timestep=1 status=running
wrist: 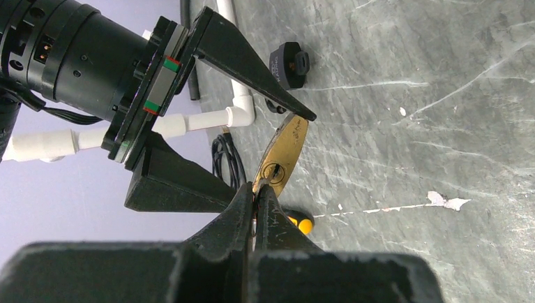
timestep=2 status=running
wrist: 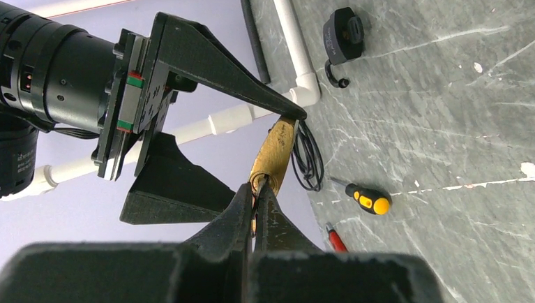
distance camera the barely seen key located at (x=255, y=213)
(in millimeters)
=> 108 mm
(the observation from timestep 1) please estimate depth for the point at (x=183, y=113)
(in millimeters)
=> 775 mm
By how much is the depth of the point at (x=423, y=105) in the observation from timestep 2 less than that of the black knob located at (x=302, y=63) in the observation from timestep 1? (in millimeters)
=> 76 mm
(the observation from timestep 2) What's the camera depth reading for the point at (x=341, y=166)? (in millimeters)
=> 502 mm
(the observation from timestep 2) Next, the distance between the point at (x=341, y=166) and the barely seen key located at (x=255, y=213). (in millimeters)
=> 414 mm
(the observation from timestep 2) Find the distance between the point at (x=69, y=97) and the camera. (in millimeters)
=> 166 mm
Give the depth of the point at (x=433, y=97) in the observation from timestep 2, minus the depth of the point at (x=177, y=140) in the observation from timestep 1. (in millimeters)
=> -483 mm
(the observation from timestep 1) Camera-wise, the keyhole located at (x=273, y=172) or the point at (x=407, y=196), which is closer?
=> the keyhole located at (x=273, y=172)
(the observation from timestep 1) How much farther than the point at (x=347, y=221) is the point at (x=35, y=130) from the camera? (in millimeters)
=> 277 mm
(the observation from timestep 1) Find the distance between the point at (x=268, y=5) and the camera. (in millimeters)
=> 436 mm
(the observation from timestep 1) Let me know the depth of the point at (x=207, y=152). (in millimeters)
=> 772 mm
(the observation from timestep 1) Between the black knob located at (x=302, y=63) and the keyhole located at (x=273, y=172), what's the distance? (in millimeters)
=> 218 mm
